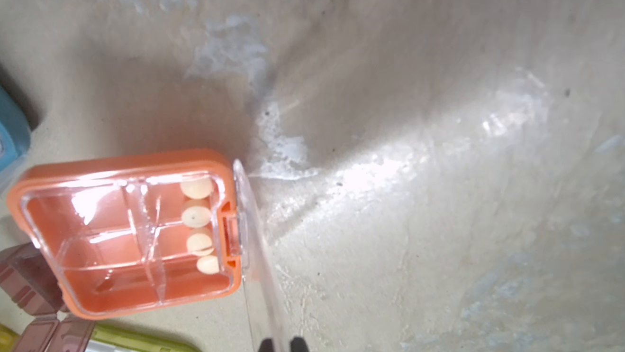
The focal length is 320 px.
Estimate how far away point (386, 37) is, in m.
0.097
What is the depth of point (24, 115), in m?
0.143
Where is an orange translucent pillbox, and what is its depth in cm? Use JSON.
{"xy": [128, 222], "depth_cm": 11.2}
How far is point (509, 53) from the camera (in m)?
0.092
